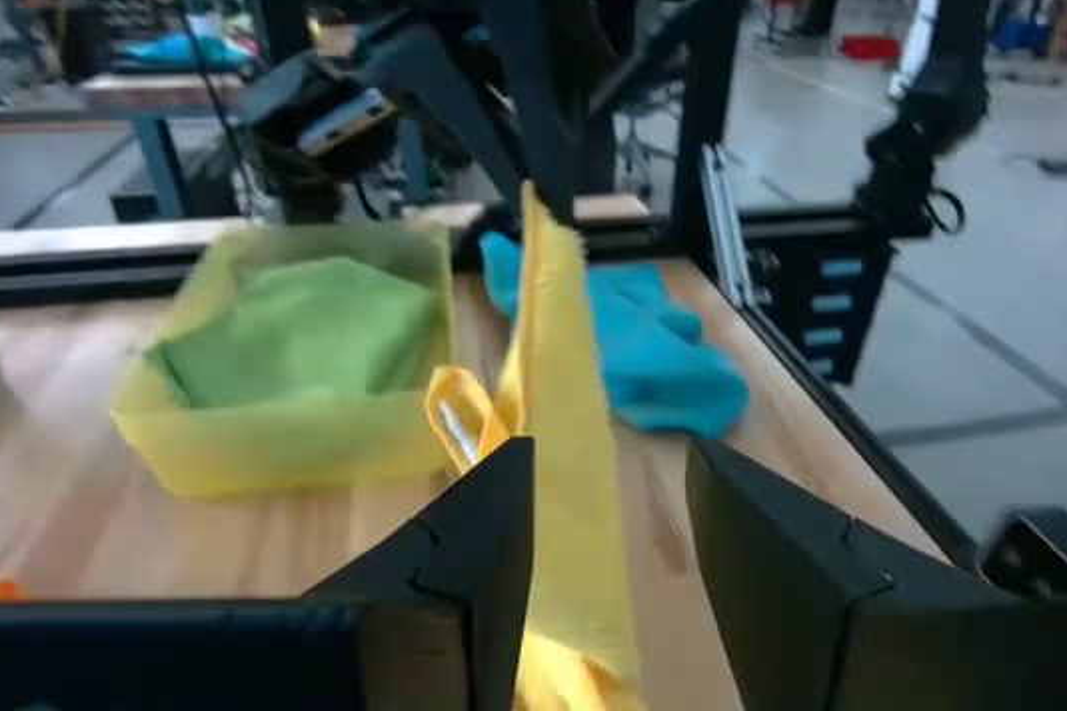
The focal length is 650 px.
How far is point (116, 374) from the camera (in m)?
0.48
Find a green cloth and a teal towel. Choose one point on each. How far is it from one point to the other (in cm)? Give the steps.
Green cloth: pixel (324, 330), depth: about 46.5 cm
Teal towel: pixel (674, 384), depth: about 42.7 cm
Gap in the image plane: about 24.7 cm
Depth gap = 46.5 - 42.7 = 3.8 cm
Distance = sqrt(gap in the image plane^2 + depth gap^2) = sqrt(24.7^2 + 3.8^2) = 25.0 cm
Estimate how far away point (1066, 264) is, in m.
2.57
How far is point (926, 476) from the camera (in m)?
1.54
